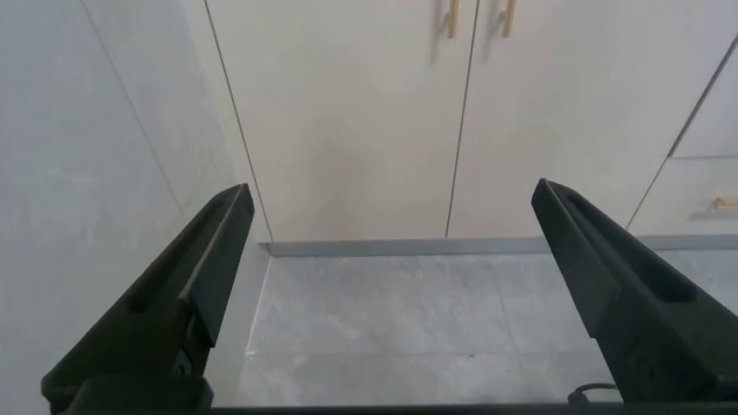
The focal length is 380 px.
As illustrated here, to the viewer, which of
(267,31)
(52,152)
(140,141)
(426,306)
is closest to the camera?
(52,152)

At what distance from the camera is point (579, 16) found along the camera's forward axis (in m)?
0.562

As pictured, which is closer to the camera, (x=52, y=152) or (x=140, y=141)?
(x=52, y=152)

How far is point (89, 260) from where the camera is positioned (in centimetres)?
38.2

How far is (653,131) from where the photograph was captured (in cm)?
69.1

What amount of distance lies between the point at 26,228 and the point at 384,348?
634 mm

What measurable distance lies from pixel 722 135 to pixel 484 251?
1.657 ft

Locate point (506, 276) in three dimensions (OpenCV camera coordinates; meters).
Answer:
(0.331, 0.165, 0.914)

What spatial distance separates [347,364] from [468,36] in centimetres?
63.7

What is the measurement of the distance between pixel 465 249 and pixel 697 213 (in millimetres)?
498

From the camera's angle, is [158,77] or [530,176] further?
[530,176]

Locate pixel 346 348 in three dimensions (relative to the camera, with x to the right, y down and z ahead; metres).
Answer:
(-0.049, 0.294, 0.788)

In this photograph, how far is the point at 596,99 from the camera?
64.9 cm

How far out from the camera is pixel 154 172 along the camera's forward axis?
1.590 ft

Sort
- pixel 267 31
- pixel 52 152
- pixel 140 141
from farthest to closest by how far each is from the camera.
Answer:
1. pixel 267 31
2. pixel 140 141
3. pixel 52 152

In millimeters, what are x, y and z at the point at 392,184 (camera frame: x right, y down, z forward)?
(46, -48, 763)

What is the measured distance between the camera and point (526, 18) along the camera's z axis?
56.2 cm

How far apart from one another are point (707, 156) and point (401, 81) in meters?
0.607

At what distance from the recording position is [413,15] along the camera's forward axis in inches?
21.98

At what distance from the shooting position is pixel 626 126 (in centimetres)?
68.2

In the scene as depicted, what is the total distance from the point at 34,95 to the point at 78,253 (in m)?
0.152

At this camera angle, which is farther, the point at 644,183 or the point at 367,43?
the point at 644,183

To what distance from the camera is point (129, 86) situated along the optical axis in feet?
1.465
